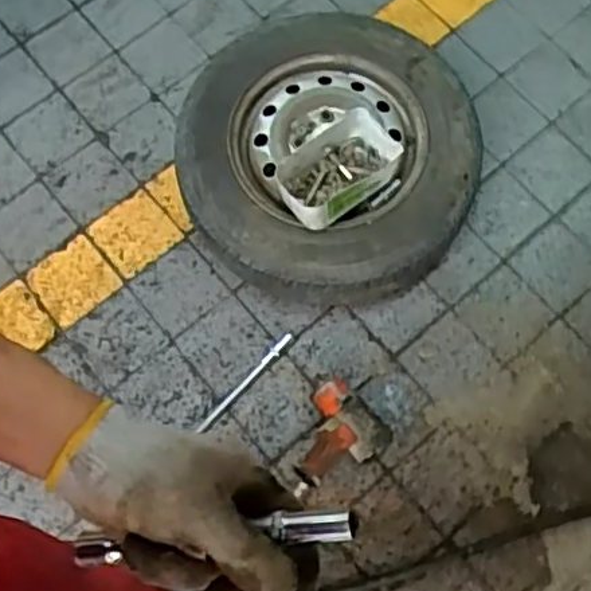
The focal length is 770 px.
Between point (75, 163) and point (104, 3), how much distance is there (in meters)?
0.408

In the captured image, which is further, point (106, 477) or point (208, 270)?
point (208, 270)

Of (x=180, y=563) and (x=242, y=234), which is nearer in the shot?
(x=180, y=563)

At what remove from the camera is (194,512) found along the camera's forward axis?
16.58 inches

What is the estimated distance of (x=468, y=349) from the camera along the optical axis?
152.4 centimetres

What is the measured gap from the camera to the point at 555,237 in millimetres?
1587

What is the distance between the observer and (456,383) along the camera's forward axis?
150.7cm

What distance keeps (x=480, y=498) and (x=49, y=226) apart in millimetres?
1028

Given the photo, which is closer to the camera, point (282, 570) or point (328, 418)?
point (282, 570)

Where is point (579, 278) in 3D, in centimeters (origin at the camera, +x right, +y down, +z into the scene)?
(58.1, -3.4, 155.4)

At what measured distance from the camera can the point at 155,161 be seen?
5.397ft

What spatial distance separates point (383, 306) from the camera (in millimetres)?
1539

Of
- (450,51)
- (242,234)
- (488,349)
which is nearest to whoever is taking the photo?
(242,234)

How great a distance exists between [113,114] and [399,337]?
2.683 feet

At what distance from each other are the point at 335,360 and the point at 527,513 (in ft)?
1.487

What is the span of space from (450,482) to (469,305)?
0.349m

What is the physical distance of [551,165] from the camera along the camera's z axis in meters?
1.625

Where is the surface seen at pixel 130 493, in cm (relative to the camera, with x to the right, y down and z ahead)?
(-9.0, 10.8, 42.9)

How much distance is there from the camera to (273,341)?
5.051 feet

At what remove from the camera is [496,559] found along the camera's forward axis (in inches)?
54.89

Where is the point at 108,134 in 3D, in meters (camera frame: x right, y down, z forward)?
(-0.412, -0.353, 1.689)

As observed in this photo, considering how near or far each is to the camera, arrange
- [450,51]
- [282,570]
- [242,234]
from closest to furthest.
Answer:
[282,570] < [242,234] < [450,51]

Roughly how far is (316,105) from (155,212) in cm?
40.5
